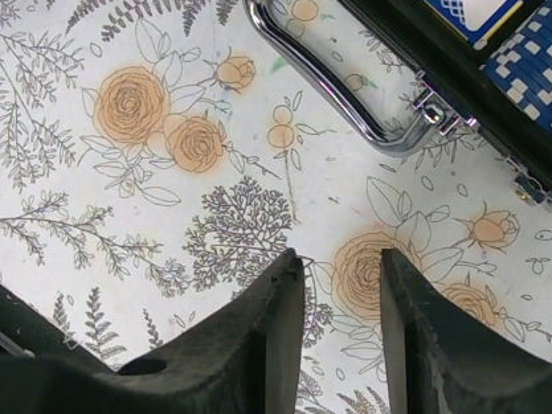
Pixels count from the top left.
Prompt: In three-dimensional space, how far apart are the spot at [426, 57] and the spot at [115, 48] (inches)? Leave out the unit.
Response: 6.4

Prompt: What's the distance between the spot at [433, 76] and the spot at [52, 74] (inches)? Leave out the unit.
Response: 7.9

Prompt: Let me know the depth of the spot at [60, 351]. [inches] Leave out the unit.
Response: 11.8

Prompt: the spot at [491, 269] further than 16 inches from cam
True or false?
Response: False.

